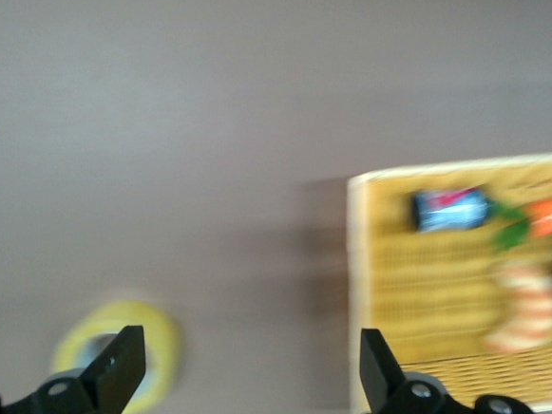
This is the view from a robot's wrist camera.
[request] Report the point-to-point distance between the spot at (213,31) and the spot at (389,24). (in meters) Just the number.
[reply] 0.201
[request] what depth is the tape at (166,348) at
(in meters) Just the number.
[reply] 0.423
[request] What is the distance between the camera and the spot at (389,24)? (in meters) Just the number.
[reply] 0.419
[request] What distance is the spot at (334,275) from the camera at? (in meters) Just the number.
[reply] 0.441
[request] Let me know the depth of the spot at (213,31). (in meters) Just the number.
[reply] 0.401
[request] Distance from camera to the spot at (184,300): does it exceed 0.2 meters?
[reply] yes
